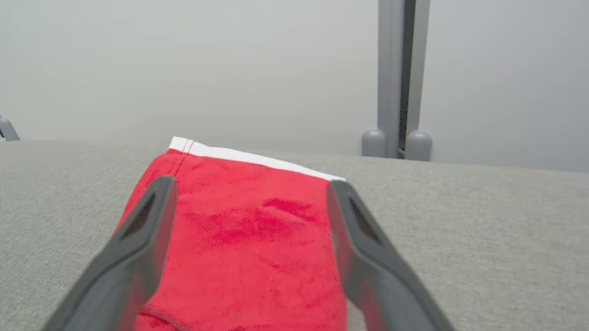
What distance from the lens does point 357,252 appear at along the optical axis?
0.273ft

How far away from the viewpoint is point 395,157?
0.68 metres

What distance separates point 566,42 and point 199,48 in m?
0.54

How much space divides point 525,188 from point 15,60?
1.03 m

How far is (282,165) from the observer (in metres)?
0.29

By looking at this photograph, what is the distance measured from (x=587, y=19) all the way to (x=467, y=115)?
7.11 inches

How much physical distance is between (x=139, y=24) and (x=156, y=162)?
0.51 meters

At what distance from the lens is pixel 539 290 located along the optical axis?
23.3cm

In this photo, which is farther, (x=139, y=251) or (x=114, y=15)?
(x=114, y=15)

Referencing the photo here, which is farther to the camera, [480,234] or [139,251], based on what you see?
[480,234]

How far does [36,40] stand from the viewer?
787 millimetres

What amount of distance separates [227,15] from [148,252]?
0.61 meters

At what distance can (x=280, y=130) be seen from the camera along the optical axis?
71.3 cm

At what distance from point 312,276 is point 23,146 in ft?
1.74

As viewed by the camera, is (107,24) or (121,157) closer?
(121,157)

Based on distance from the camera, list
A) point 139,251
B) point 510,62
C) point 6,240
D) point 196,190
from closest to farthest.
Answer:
1. point 139,251
2. point 196,190
3. point 6,240
4. point 510,62

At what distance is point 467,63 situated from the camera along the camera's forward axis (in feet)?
1.85

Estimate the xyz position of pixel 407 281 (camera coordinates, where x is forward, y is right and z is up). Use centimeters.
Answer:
(7.7, 2.2, -2.3)

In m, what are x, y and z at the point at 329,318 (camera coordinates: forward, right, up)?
(0.183, 0.017, -0.072)

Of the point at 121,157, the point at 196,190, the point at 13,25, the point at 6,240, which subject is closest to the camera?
the point at 196,190

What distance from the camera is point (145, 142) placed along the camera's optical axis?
2.783ft

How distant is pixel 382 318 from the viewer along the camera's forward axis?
2.85 inches

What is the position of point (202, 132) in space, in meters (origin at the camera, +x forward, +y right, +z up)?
(0.776, -0.191, 0.069)
